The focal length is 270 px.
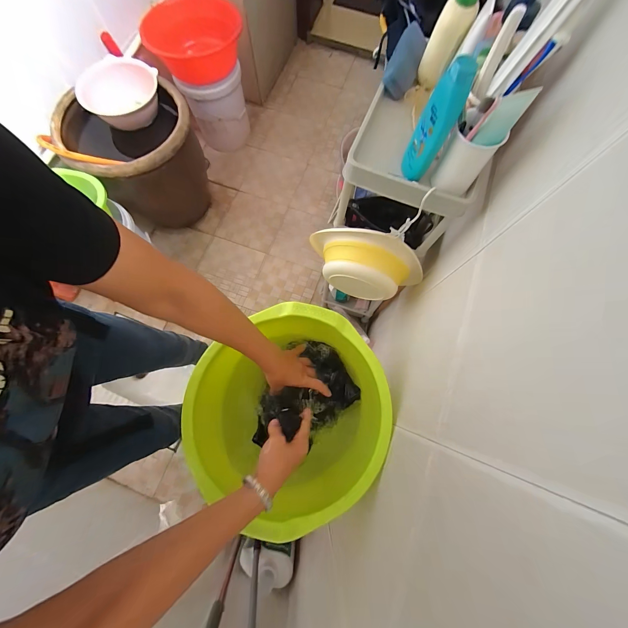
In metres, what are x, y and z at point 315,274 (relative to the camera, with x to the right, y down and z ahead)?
(0.007, -0.226, 1.542)

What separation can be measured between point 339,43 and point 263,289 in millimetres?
1648

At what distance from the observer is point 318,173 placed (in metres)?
1.734

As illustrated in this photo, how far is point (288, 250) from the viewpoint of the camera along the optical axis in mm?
1586

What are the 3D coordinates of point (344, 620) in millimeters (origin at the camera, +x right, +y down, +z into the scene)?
(74, 748, 663)

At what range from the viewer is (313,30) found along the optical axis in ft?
5.739

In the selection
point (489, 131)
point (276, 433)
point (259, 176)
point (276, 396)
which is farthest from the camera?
point (259, 176)

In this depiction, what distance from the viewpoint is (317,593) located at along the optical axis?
0.750 meters

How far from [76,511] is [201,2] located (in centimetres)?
216.3

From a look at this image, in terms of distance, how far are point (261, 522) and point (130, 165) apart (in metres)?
1.162

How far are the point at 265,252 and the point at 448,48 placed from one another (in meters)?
1.235

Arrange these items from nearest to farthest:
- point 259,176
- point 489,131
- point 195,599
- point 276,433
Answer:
point 489,131, point 276,433, point 195,599, point 259,176

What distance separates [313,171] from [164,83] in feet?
2.935

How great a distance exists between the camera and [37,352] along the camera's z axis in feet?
0.770

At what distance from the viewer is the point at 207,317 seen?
39.6cm

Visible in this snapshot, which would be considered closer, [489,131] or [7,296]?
[7,296]

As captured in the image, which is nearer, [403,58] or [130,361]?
[403,58]

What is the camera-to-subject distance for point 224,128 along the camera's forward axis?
1561 mm

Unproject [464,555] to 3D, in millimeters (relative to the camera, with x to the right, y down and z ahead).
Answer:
(419, 670, 756)

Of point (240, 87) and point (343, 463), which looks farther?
point (240, 87)

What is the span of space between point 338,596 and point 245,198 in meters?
1.812

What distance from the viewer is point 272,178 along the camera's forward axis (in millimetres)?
1714

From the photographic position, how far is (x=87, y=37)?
1.029 m
